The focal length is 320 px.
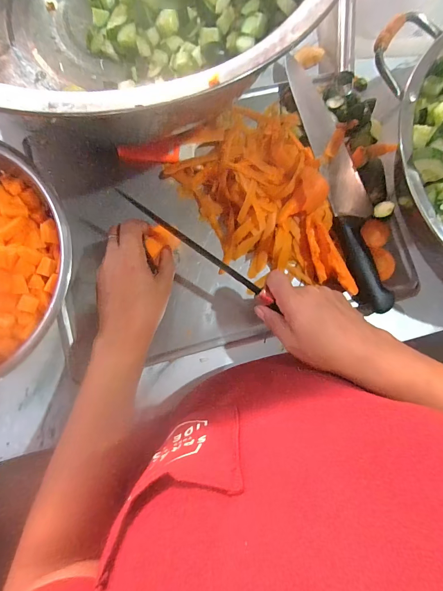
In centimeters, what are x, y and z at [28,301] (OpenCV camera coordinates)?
(-20.1, 0.6, 33.1)

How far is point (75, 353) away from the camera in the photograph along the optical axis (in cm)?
38.9

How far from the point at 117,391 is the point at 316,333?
20.0 centimetres

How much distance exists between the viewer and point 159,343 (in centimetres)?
39.6

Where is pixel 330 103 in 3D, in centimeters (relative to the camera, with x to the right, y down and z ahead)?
(15.4, -27.2, 44.9)

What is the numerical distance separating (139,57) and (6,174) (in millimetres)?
234

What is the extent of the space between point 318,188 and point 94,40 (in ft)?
1.198

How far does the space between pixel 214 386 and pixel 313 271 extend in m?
0.190

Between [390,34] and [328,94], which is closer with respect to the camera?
[390,34]

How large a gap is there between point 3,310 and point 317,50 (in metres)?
0.531

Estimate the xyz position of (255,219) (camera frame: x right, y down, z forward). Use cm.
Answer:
(4.1, -9.3, 38.6)

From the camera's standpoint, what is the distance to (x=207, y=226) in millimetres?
422

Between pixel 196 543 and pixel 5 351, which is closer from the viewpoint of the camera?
pixel 196 543

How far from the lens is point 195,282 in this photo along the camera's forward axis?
410mm

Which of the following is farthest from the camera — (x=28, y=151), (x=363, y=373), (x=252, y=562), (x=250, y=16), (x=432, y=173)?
(x=28, y=151)

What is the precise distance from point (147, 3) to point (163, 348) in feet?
1.460

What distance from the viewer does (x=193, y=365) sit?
39.0 centimetres

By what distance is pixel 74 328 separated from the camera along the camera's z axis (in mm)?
393

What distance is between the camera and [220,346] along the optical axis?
395 millimetres

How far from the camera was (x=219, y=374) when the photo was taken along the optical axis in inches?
15.12

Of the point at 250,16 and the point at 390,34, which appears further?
the point at 250,16

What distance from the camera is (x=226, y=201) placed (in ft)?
1.349

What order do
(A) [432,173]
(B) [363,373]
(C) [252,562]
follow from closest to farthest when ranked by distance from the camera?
1. (C) [252,562]
2. (B) [363,373]
3. (A) [432,173]
